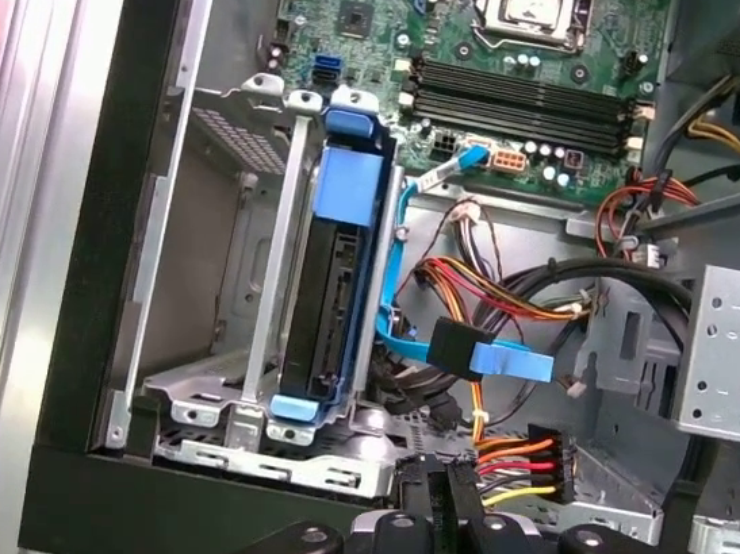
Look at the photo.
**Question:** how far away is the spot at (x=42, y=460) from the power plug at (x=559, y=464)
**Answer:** Roughly 17.4 centimetres.

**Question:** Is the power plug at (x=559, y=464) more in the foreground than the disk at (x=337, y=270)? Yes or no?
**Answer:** yes

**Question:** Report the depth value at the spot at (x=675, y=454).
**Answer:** 24.1 centimetres or so.

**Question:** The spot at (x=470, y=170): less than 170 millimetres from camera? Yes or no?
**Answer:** no

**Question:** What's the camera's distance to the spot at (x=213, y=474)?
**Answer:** It's about 18.7 centimetres away.

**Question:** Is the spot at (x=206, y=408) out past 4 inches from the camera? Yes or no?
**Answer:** yes

